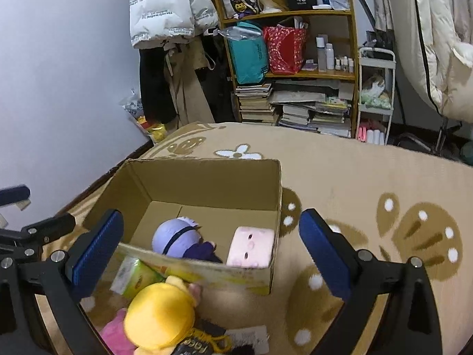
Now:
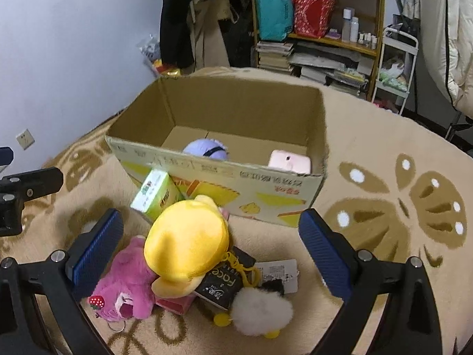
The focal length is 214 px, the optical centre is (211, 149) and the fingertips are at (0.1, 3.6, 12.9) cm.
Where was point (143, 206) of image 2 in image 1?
[120, 290]
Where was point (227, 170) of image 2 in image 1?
[185, 264]
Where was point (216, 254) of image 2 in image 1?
[182, 332]
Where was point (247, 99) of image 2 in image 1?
[210, 177]
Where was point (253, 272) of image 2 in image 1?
[225, 339]
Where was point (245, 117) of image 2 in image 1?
[212, 192]
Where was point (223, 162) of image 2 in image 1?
[183, 260]
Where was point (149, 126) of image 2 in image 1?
[124, 208]
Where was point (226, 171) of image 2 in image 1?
[185, 264]
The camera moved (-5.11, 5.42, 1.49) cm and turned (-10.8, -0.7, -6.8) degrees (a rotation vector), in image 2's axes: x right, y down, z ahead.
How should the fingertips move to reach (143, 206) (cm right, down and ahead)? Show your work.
Same point in image 1: (120, 290)
Lens distortion: too large to triangulate
Estimated depth: about 20.8 cm
Right of the camera: about -7.1 cm
Down from the camera: about 6.0 cm
From the fingertips = (right, down, depth) - fingertips = (-7.1, 6.0, 20.8) - (0.1, 3.6, 12.9) = (-7.2, 2.4, 7.9) cm
Between the fingers? no
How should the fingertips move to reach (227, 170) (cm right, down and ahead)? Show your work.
Same point in image 1: (185, 264)
Lens distortion: too large to triangulate
Estimated depth: about 19.5 cm
Right of the camera = (x - centre x) * depth / focal length = (227 - 211) * 19.5 / 214 = 1.5 cm
Down from the camera = (y - centre y) * depth / focal length = (170 - 149) * 19.5 / 214 = 1.9 cm
From the fingertips = (right, down, depth) - fingertips = (1.5, 1.9, 19.5) - (0.1, 3.6, 12.9) = (1.4, -1.7, 6.6) cm
Between the fingers? no
